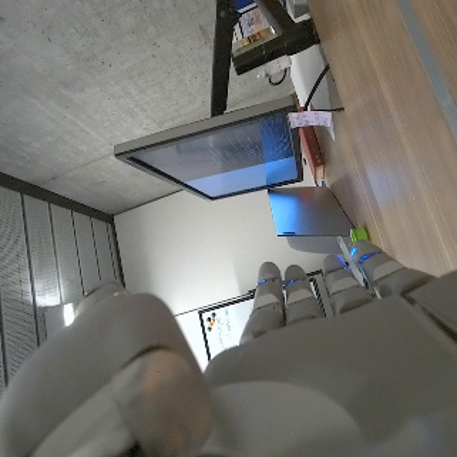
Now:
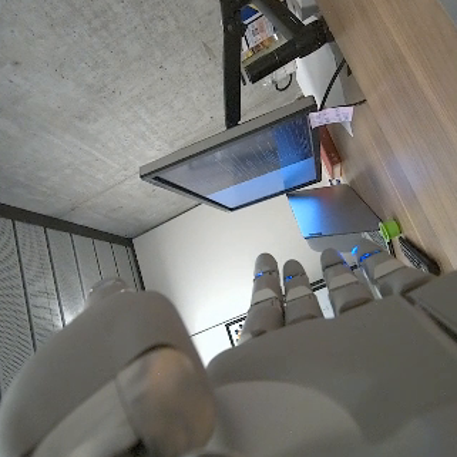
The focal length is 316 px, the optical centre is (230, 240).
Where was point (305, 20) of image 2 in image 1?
[296, 18]
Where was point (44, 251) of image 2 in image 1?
[20, 220]
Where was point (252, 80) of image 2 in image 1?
[238, 72]
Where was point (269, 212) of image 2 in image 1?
[250, 206]
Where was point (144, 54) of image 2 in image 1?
[137, 28]
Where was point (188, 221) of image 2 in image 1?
[171, 204]
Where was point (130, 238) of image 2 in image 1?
[111, 214]
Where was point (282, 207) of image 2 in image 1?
[262, 202]
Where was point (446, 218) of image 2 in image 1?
[401, 234]
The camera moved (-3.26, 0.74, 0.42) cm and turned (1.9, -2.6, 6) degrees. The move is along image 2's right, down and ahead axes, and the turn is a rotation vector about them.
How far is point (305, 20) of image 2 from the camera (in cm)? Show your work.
Match in image 1: (296, 18)
Lens distortion: small, but non-square pixels can throw off triangulation
Depth ≈ 71.4 cm
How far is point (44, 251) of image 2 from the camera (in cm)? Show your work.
Match in image 1: (20, 220)
Lens distortion: small
Corrected for the turn = (20, 220) rotated by (-1.9, 2.6, -6) degrees = (40, 252)
Parallax in x = 40 - 44 = -4 px, too small to triangulate
Depth ≈ 185.4 cm
